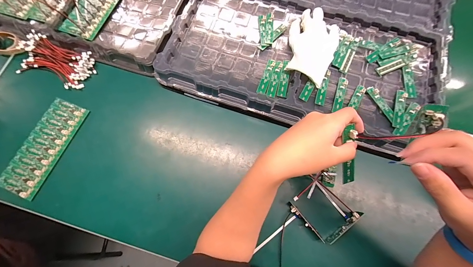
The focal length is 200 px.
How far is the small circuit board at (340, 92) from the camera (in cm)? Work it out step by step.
Endpoints: (343, 77), (334, 112)
Real span ≈ 7.3 cm
Span in the image = √((343 - 334)² + (112 - 77)²) = 36 px
Depth = focal length · real span / span in the image = 200 · 7.3 / 36 = 40.6 cm
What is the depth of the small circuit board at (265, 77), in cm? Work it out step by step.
Endpoints: (272, 59), (260, 94)
Real span ≈ 7.5 cm
Span in the image = √((272 - 260)² + (94 - 59)²) = 37 px
Depth = focal length · real span / span in the image = 200 · 7.5 / 37 = 40.5 cm
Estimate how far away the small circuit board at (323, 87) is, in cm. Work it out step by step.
Endpoints: (328, 69), (319, 105)
Real span ≈ 7.5 cm
Span in the image = √((328 - 319)² + (105 - 69)²) = 37 px
Depth = focal length · real span / span in the image = 200 · 7.5 / 37 = 40.5 cm
